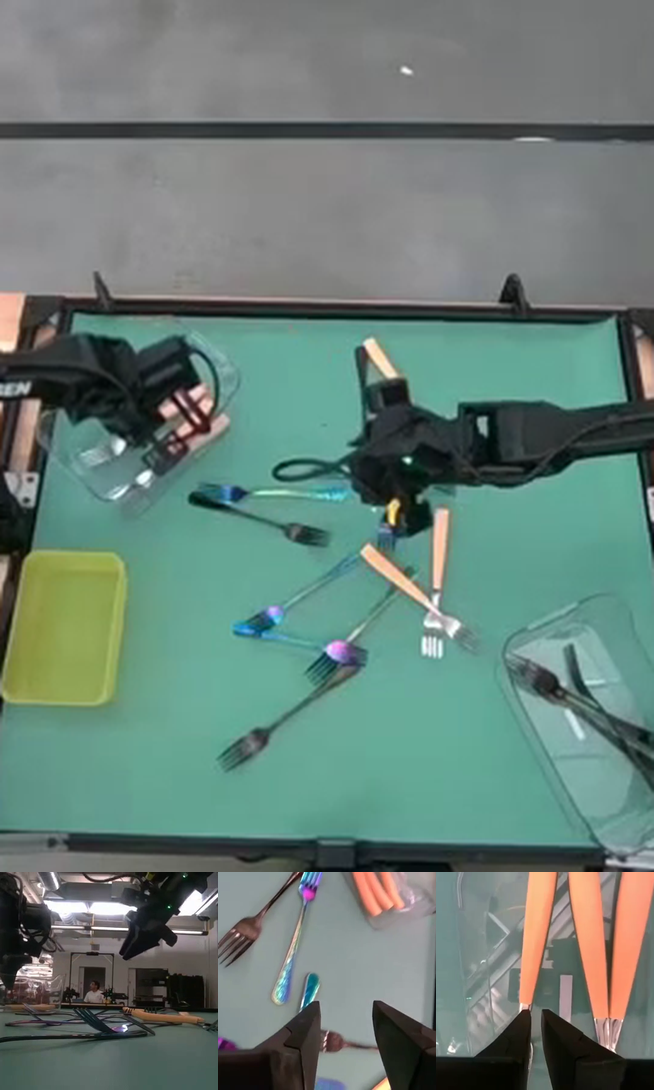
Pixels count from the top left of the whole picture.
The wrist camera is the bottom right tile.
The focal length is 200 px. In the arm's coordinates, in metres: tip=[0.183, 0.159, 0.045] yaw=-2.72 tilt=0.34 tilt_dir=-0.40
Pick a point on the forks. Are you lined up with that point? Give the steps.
Forks: at (535, 956)
Going straight down, the gripper lands at: (544, 1000)
Gap right in the image ≈ -0.005 m
Gap up in the image ≈ 0.034 m
Image right, in the arm's axes = (cos(yaw), sin(yaw)) = (cos(-2.72), sin(-2.72)) = (-0.912, -0.409)
Image up, in the arm's axes = (-sin(yaw), cos(yaw)) = (0.409, -0.912)
Move = gap right · image right + gap up · image up = -0.005 · (-0.912, -0.409) + 0.034 · (0.409, -0.912) = (0.018, -0.029) m
Goal = tip + move = (0.183, 0.159) + (0.018, -0.029) = (0.201, 0.130) m
Length of the move = √(0.018² + (-0.029)²) = 0.034 m
Lined up (within 0.02 m)? 0.034 ≥ 0.02, so no
